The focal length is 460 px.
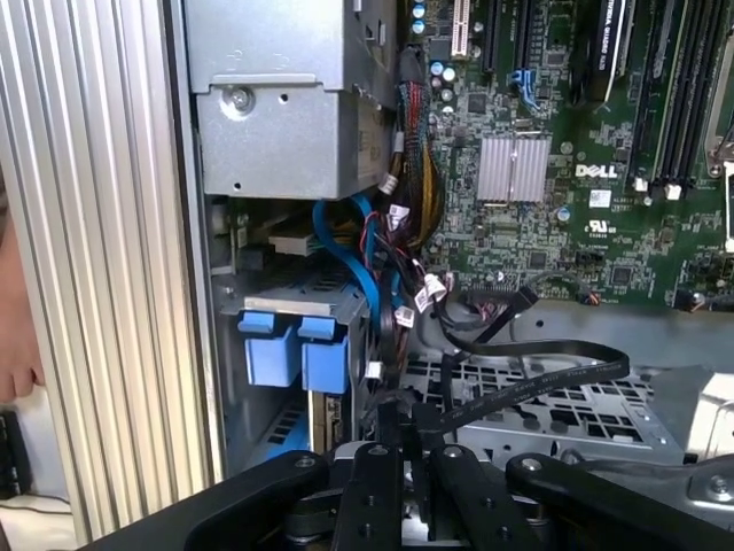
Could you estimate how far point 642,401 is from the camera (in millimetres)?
314

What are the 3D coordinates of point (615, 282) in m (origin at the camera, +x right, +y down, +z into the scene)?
(0.175, 0.002, 0.319)

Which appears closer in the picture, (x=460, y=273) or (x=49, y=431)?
(x=460, y=273)

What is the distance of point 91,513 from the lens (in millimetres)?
506

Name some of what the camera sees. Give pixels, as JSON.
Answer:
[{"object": "flat black disk wire", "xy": [539, 386]}]

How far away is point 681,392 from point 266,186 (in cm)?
26.6

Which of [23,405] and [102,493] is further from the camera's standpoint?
[23,405]

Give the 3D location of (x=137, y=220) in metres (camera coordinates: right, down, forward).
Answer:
(-0.203, -0.052, 0.395)

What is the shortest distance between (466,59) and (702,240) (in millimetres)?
198

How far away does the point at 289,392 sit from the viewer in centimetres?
34.5

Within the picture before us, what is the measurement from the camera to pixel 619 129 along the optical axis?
290 mm

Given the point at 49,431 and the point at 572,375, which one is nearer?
the point at 572,375

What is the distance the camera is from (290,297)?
0.224 m

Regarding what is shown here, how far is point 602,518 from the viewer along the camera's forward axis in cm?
8.5

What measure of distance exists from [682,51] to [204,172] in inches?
10.90

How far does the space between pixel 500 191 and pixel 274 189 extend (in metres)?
0.174

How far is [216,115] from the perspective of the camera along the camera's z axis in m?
0.191

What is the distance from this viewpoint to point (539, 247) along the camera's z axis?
1.053 feet
